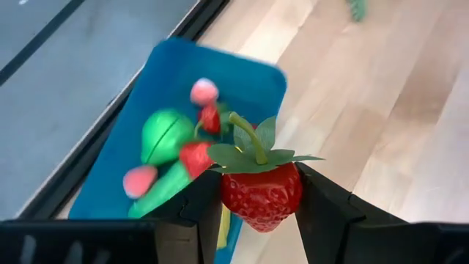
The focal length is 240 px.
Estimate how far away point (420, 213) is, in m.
0.232
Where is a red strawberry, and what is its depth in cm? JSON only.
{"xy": [261, 195], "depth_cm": 8.3}
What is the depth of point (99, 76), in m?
1.197
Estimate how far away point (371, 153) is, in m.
0.251
